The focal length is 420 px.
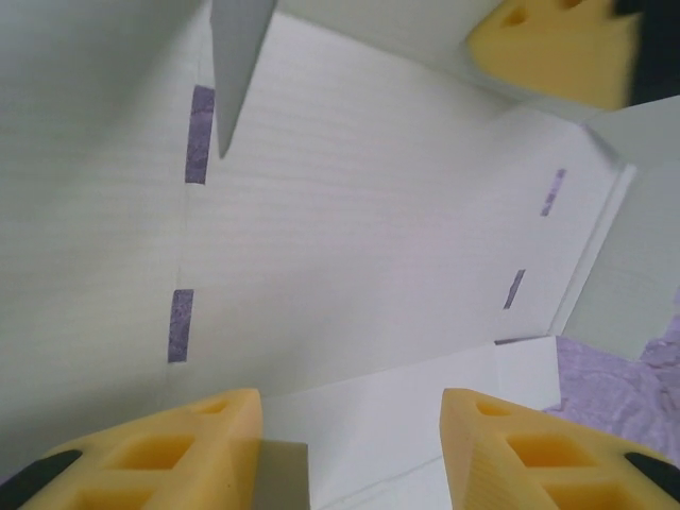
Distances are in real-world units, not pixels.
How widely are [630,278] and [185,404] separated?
20.9 cm

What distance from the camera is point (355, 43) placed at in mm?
99

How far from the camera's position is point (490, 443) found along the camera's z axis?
0.07 m

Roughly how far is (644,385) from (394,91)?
258 millimetres

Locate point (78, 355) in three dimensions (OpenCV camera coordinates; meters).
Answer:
(-0.057, 0.021, 0.087)

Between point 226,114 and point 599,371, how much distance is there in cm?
26.0

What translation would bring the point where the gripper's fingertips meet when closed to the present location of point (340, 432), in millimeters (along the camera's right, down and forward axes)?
(-3, 25, 49)

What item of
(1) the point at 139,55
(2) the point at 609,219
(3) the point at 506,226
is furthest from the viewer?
(2) the point at 609,219

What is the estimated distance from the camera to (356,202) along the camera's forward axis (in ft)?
0.39

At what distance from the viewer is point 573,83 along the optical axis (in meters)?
0.10

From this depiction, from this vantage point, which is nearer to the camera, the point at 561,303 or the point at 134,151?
the point at 134,151

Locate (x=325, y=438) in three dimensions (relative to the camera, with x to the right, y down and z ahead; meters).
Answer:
(-0.006, 0.061, 0.138)

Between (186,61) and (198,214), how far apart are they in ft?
0.10

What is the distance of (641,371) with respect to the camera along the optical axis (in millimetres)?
262

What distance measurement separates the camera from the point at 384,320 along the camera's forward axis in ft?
0.47

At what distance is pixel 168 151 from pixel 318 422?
0.313 ft

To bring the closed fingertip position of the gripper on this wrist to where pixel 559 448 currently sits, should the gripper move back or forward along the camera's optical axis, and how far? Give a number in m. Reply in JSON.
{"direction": "back", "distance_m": 0.024}

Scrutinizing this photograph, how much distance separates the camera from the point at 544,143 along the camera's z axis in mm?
161

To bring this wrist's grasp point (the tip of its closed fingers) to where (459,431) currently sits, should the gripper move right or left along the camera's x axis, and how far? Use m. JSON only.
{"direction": "right", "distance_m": 0.020}

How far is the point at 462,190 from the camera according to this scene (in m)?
0.14

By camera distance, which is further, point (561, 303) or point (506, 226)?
point (561, 303)

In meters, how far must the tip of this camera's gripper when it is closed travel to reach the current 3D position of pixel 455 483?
0.03

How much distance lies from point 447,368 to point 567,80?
0.12 m

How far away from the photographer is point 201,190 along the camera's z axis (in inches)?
3.57

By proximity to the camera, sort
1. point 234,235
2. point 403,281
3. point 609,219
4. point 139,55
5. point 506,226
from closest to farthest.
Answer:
point 139,55 → point 234,235 → point 403,281 → point 506,226 → point 609,219

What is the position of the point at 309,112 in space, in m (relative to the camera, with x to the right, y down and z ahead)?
(-0.008, -0.034, 0.099)

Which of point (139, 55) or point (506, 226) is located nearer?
point (139, 55)
